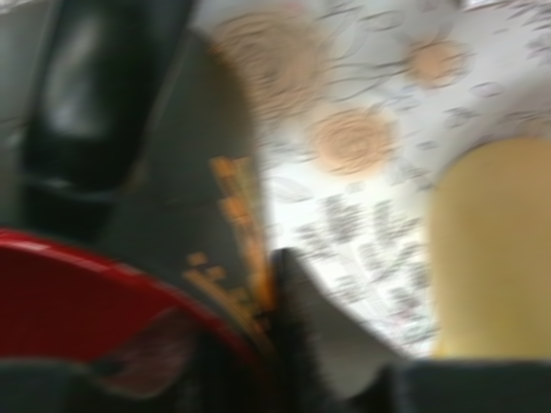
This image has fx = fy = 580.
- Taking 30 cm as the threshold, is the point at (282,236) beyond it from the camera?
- No
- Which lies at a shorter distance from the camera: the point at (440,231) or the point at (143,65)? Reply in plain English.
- Pretty sure it's the point at (143,65).
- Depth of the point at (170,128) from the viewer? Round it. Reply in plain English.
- The camera is 11 cm from the point at (170,128).
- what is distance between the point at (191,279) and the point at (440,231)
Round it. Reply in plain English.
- Just about 13 cm.
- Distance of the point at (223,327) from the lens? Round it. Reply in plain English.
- The camera is 9 cm from the point at (223,327).
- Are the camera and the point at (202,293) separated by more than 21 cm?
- No
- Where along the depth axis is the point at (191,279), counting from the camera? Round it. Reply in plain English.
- The point at (191,279) sits about 9 cm away.
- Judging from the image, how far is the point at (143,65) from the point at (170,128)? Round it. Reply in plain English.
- Somewhere around 4 cm.
